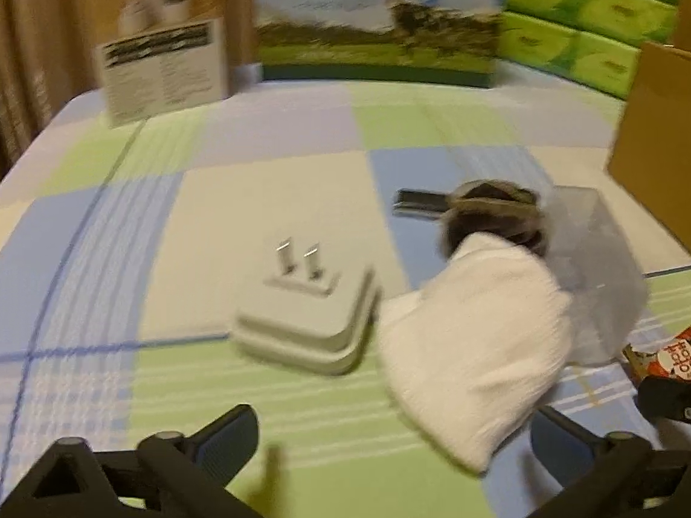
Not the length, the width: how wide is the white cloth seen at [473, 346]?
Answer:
8.3 cm.
